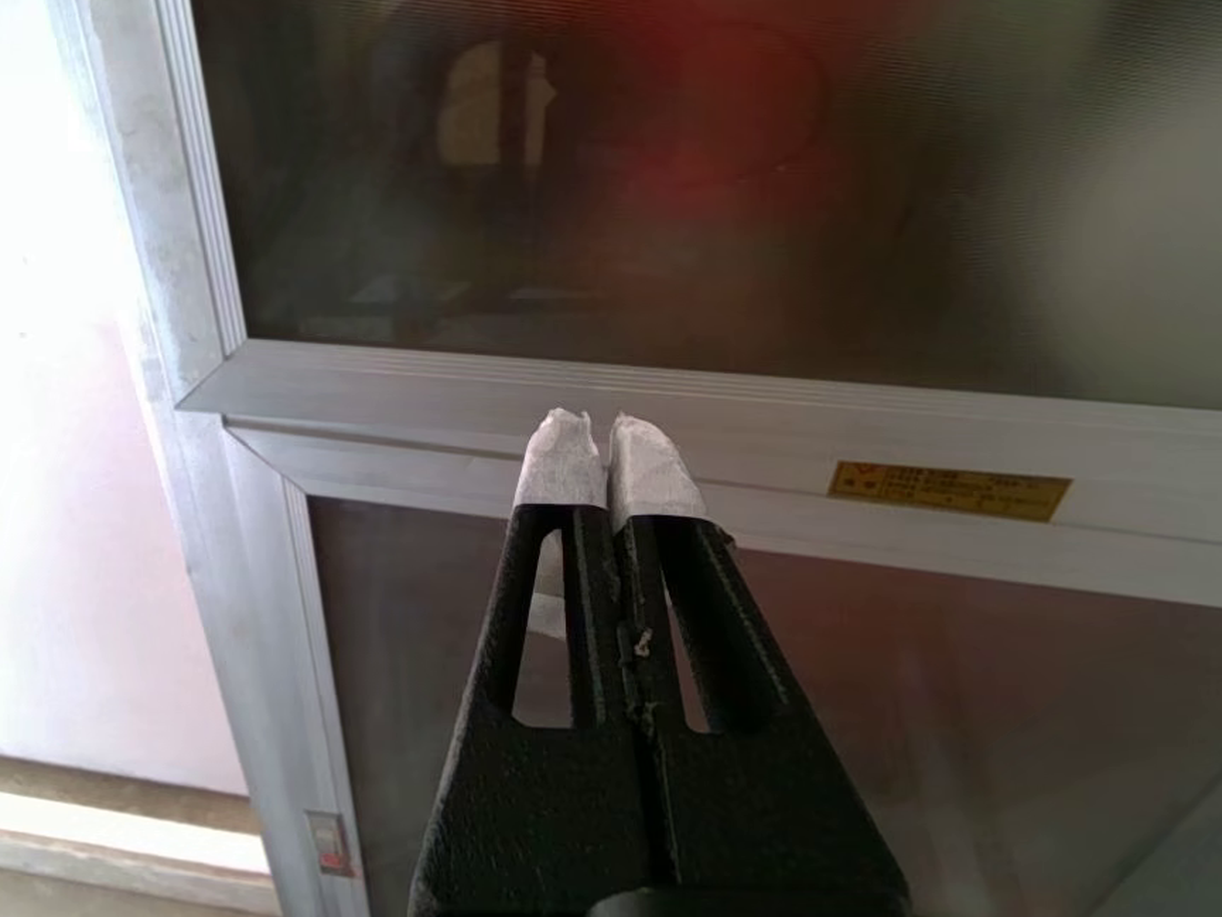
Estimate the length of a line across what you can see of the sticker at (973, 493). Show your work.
Physical span ≈ 8.4 cm
Edges: (832, 482), (1059, 500)
Span in pixels = √((1059 - 832)² + (500 - 482)²) = 228 px
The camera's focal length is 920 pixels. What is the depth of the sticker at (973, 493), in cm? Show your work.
Distance = focal length · physical span / span in pixels = 920 · 8.4 / 228 = 33.9 cm
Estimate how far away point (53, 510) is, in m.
0.776
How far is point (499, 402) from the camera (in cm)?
37.2
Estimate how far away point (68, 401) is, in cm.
69.6
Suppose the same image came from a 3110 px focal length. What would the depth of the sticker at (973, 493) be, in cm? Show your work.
Distance = focal length · physical span / span in pixels = 3110 · 8.4 / 228 = 114.6 cm
